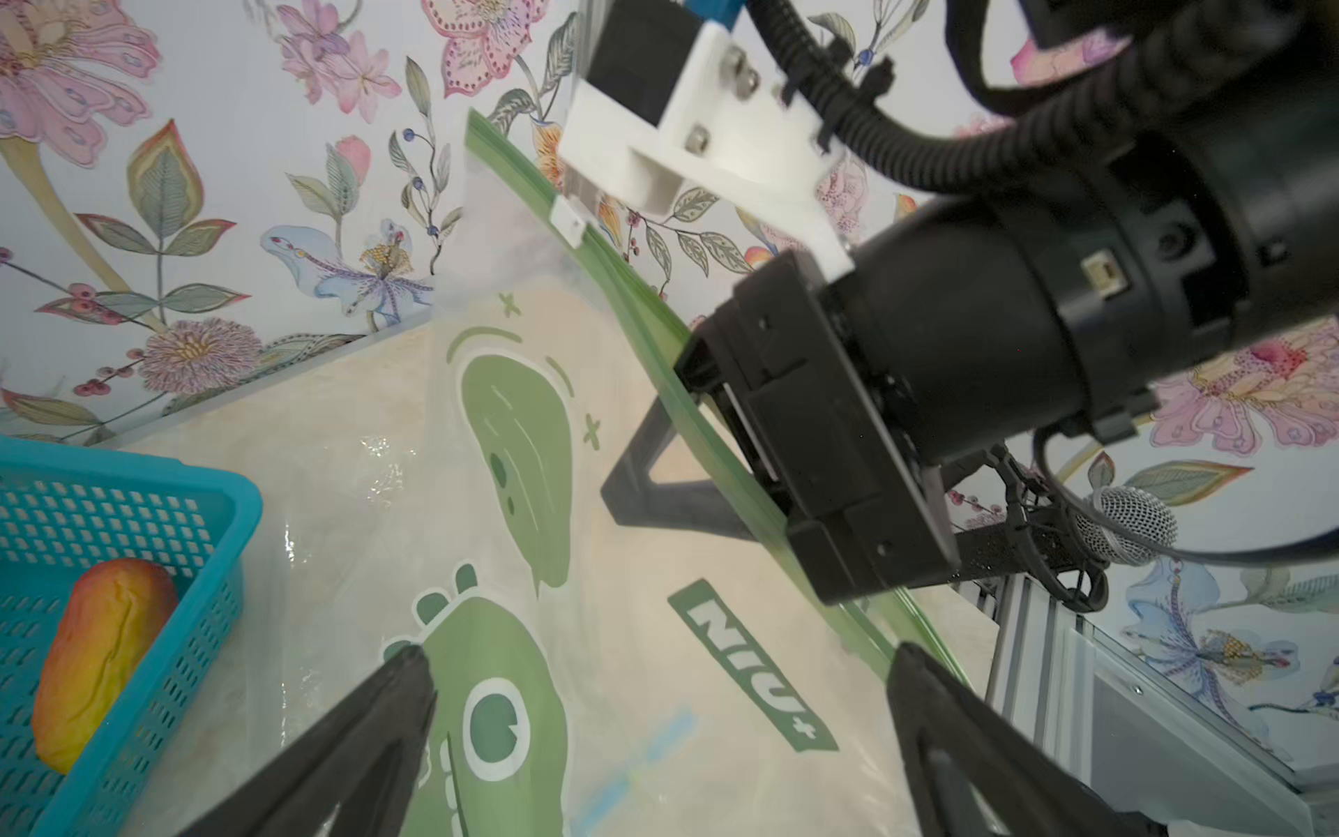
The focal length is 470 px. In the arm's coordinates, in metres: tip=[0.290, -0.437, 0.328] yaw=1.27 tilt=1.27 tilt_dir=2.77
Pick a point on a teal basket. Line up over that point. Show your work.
Teal basket: at (127, 507)
Going straight down, the gripper lands: below the image
Offset right in the image ≈ -0.307 m
Offset up in the image ≈ 0.145 m
Image right, in the arm's axes = (cos(yaw), sin(yaw)) = (cos(1.27), sin(1.27)) = (0.296, 0.955)
Image up, in the arm's axes = (-sin(yaw), cos(yaw)) = (-0.955, 0.296)
Move = offset right * image right + offset up * image up = -0.307 * (0.296, 0.955) + 0.145 * (-0.955, 0.296) = (-0.229, -0.250) m
Goal = tip + move = (0.290, -0.437) + (-0.229, -0.250) = (0.061, -0.687) m
Length of the move = sqrt((-0.229)^2 + (-0.250)^2) = 0.339 m
Lined up before moving (within 0.02 m)? 0.339 >= 0.02, so no
